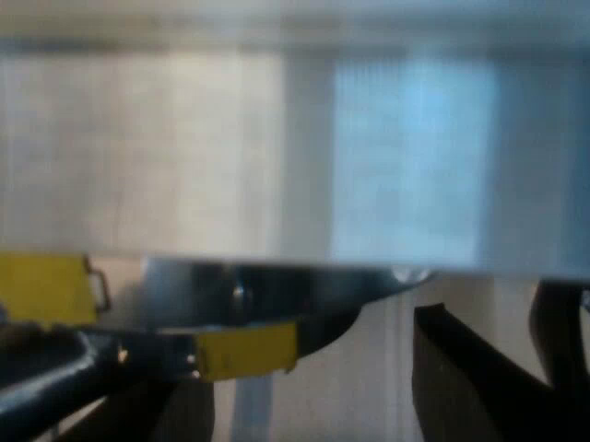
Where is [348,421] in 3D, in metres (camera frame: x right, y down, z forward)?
(0.014, 0.060, 0.178)

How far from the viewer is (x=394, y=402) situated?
175mm

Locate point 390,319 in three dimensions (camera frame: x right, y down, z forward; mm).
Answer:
(27, 27, 173)

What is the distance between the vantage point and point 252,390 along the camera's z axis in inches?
7.13

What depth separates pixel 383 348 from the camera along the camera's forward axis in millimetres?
173

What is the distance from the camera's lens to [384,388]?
0.175 meters

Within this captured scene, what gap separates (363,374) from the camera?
0.574ft

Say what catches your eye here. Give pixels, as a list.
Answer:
- dark bar [55,378]

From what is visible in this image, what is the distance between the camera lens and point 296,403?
0.590 feet

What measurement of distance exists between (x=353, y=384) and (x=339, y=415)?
0.45 inches

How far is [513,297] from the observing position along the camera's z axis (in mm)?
167

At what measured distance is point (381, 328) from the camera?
0.566ft
